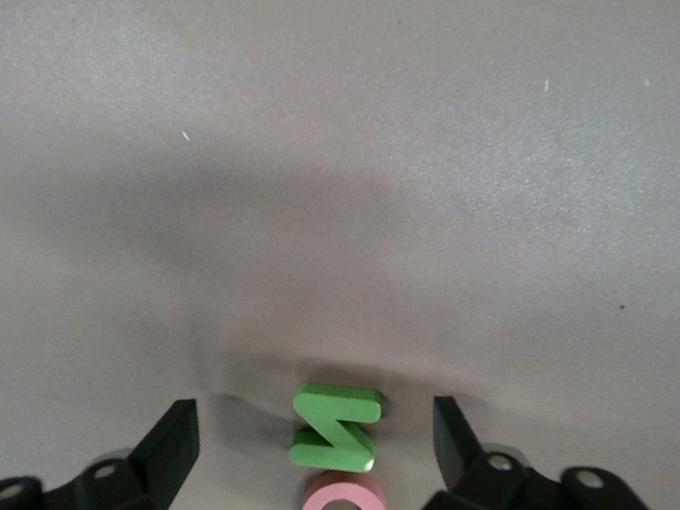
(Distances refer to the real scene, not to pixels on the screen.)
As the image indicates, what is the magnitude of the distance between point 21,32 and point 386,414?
0.604ft

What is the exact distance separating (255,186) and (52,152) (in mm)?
73

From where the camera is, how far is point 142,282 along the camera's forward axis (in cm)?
15.0

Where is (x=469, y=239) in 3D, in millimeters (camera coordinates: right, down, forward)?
(44, -6, 143)

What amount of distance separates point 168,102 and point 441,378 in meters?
0.14

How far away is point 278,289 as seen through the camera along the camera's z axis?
148 millimetres

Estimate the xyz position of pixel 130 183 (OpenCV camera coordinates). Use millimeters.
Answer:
(-75, -26, 144)

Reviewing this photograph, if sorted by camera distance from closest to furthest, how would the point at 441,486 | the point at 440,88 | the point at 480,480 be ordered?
the point at 480,480 → the point at 440,88 → the point at 441,486

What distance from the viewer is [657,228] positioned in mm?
140

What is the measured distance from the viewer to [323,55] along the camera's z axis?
135mm

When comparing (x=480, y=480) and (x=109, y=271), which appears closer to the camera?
(x=480, y=480)

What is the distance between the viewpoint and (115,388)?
0.16m

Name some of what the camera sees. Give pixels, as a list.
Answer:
- pink letter (343,495)

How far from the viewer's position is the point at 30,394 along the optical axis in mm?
160

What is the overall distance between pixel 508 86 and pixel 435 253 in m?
0.06

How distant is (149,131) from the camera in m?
0.14

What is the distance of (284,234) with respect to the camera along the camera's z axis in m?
0.14

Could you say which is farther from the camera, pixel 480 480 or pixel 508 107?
pixel 508 107
